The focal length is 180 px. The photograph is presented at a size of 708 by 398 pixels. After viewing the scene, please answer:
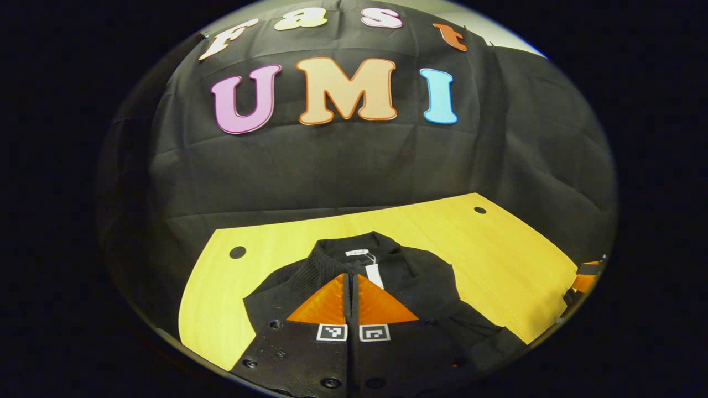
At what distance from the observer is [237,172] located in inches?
21.46

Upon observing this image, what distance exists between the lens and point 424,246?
40.8 centimetres

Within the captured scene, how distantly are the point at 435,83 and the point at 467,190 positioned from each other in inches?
21.69

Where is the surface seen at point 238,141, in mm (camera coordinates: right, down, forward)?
(-420, -246, 504)

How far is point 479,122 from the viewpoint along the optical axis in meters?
0.524

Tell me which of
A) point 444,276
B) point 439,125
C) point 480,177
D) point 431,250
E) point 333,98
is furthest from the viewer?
point 480,177

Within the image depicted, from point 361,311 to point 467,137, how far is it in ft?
2.496

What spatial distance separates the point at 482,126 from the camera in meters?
0.532

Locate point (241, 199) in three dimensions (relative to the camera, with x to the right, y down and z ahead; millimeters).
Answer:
(-438, -6, 584)

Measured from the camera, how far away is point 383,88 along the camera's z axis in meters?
0.475

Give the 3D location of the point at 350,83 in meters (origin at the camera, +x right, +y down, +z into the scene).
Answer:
(-0.010, -0.444, 0.456)

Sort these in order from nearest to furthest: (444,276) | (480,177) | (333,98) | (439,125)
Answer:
(444,276) → (333,98) → (439,125) → (480,177)

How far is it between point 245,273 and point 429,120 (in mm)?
783

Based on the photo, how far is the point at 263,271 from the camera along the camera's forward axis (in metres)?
0.323

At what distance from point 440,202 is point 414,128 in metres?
0.334

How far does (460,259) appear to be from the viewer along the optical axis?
352 millimetres

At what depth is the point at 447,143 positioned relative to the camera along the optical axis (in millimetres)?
585

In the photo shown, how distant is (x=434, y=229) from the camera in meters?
0.472

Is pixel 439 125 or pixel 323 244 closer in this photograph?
pixel 323 244

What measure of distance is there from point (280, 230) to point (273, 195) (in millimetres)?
206

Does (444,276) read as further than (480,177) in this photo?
No

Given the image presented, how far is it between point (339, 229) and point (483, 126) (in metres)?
0.750
